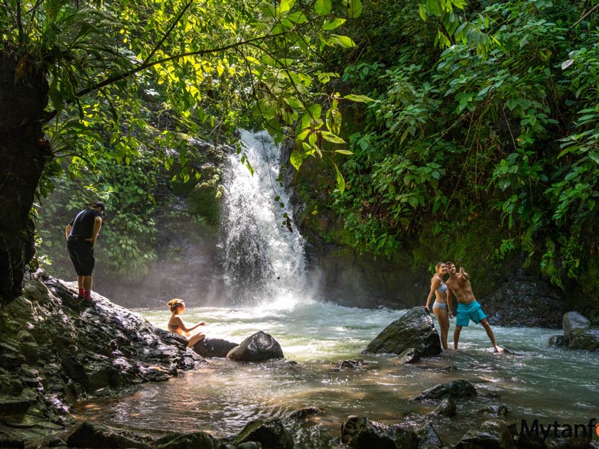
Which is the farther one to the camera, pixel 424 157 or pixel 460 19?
pixel 424 157

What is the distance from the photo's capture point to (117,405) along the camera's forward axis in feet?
14.5

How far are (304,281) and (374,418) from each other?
10.9 m

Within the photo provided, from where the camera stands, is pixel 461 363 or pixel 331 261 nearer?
pixel 461 363

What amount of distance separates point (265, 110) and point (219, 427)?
2.84 m

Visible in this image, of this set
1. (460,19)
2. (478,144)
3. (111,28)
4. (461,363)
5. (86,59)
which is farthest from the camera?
(478,144)

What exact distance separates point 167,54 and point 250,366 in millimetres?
4508

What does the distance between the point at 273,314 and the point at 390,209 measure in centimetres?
509

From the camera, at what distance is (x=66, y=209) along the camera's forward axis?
1496 centimetres

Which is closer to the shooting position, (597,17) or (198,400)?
(198,400)

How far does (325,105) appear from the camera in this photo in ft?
38.7

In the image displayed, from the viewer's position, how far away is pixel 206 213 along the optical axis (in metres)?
16.7

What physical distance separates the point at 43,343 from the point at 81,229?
2.60 meters

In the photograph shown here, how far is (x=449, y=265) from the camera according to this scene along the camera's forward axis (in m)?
8.26

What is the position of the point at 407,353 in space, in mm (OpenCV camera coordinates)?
(1646, 1961, 6840)

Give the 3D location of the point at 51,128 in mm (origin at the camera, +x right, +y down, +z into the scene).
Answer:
(-2099, -816, 3790)

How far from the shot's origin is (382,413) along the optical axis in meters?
4.28

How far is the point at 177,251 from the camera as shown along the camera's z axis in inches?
640

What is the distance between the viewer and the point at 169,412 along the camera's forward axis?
421 cm

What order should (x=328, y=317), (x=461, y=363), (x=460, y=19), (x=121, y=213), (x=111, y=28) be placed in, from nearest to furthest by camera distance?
(x=460, y=19), (x=111, y=28), (x=461, y=363), (x=328, y=317), (x=121, y=213)

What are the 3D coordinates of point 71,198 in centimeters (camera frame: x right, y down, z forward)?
(-741, -85, 1454)

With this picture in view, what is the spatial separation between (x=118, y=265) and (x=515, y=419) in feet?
45.2

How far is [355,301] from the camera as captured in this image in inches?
527
